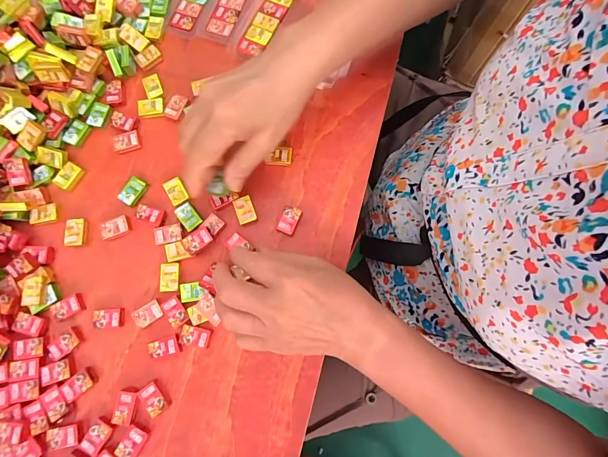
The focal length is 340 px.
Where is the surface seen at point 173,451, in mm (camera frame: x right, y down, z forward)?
(-109, 185, 279)

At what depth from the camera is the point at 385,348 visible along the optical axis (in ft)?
0.807

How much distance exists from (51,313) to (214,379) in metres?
0.159

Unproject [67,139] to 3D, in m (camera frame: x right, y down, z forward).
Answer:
(-0.234, -0.088, 0.332)

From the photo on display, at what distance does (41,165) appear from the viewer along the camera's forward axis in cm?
32.7

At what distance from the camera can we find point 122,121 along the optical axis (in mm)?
336

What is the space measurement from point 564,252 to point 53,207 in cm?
40.3

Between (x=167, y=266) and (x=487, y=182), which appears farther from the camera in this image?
(x=167, y=266)

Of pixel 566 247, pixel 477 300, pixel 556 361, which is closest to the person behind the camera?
pixel 566 247

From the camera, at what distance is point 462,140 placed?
0.261 m

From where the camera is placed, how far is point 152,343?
292 millimetres

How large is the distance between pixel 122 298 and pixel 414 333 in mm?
256

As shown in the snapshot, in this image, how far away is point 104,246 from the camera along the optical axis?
1.039 feet

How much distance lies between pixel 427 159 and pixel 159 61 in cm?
30.4

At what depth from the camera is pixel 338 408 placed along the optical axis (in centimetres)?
37.6

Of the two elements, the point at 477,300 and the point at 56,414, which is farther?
the point at 56,414

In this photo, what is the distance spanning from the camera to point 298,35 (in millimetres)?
257

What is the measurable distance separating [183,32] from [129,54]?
2.36 inches

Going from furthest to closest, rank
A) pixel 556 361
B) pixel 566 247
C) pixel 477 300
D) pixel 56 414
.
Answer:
pixel 56 414 > pixel 477 300 > pixel 556 361 > pixel 566 247

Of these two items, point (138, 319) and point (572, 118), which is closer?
point (572, 118)

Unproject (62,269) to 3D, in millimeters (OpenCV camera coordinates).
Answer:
(-224, 38, 311)

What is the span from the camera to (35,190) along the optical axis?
31.7 cm
